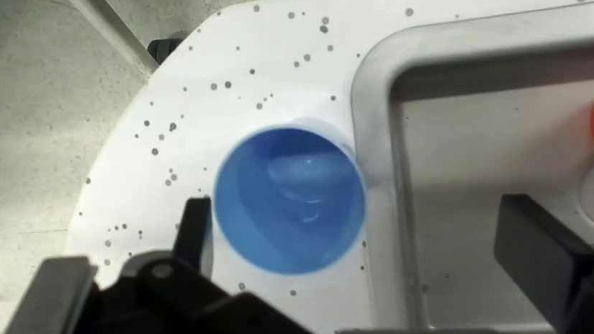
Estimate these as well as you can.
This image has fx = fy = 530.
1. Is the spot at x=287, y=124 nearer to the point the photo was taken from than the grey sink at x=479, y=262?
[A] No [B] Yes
[B] Yes
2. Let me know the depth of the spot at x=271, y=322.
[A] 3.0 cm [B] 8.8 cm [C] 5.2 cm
[B] 8.8 cm
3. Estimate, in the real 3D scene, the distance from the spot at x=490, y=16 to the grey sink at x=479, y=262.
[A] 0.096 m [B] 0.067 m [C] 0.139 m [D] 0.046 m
[C] 0.139 m
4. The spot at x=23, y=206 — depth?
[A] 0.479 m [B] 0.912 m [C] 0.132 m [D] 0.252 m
[B] 0.912 m
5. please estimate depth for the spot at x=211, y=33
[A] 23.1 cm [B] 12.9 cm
[A] 23.1 cm
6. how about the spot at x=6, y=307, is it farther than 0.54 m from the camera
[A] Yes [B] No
[A] Yes
